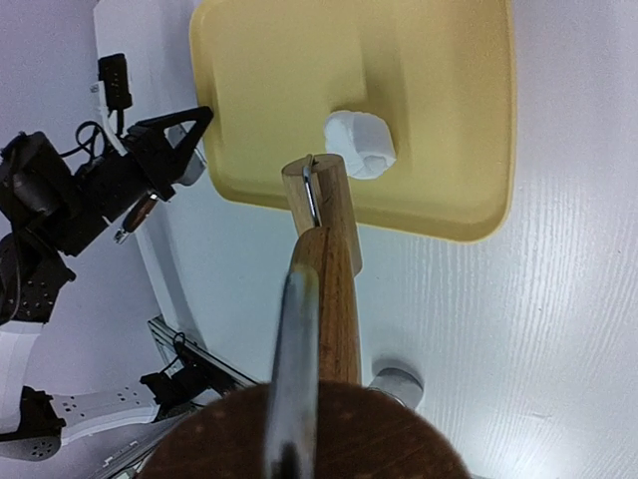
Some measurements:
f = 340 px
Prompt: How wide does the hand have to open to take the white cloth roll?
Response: 4.8 centimeters

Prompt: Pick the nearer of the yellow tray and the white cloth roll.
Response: the yellow tray

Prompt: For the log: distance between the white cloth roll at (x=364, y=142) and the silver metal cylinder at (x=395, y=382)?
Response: 22.3 centimeters

